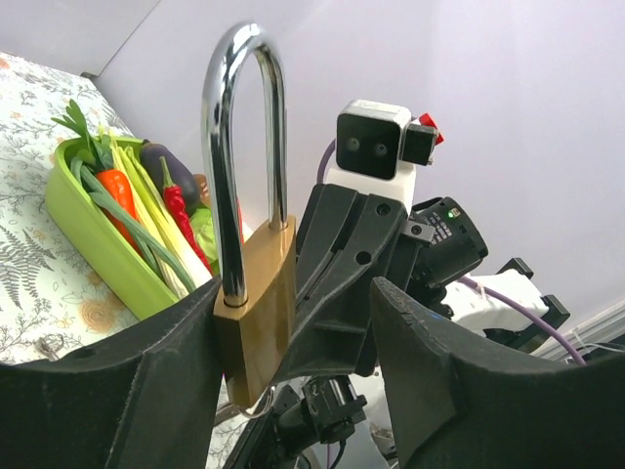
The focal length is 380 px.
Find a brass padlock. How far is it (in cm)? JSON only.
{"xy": [255, 305], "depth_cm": 11.3}
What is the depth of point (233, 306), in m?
0.111
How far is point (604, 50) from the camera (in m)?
0.635
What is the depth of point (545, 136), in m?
0.680
